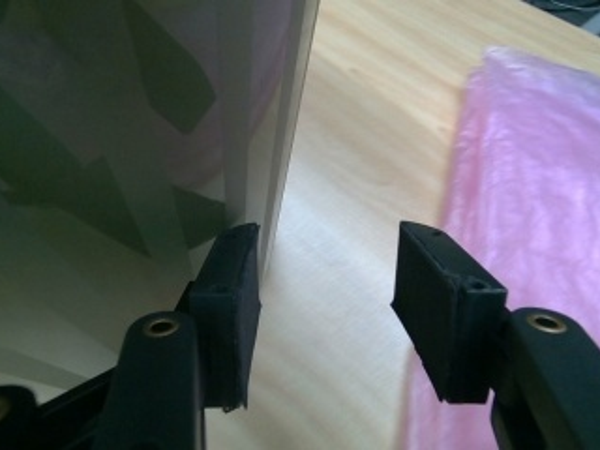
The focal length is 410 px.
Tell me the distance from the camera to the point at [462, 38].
around 31.2 centimetres
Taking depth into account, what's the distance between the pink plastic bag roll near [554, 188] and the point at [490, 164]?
around 3.8 centimetres
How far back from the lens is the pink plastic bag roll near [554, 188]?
around 23.6 centimetres
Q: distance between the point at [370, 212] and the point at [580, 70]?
around 20.8 centimetres
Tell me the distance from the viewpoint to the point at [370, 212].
around 21.9 centimetres
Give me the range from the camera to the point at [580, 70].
around 29.3 centimetres
